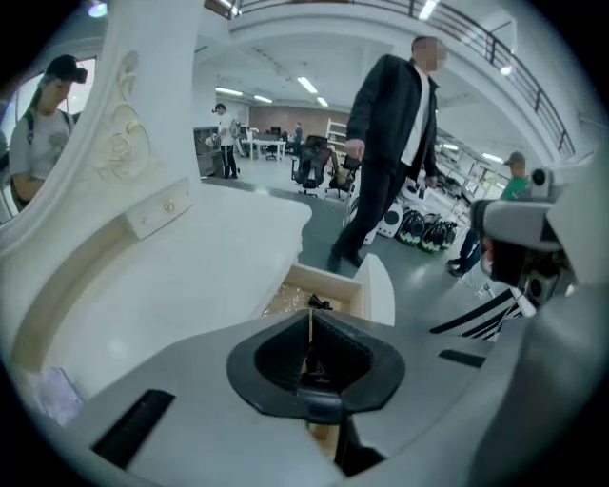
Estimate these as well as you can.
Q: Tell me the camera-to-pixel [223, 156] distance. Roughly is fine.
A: approx. 2.8 m
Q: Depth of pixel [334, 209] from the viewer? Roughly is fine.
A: approx. 2.4 m
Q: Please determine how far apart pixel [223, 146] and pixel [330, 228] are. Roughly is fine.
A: approx. 3.2 m
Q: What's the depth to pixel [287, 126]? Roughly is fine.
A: approx. 4.1 m
